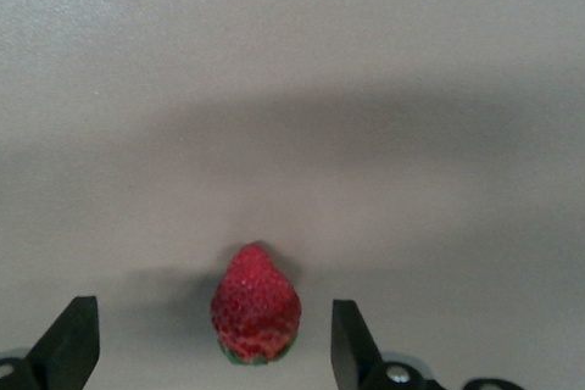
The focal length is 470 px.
Q1. please estimate depth for the red strawberry
A1. 15.7 cm

Q2. Tell me the width of the red strawberry in the real world.
A2. 3.0 cm

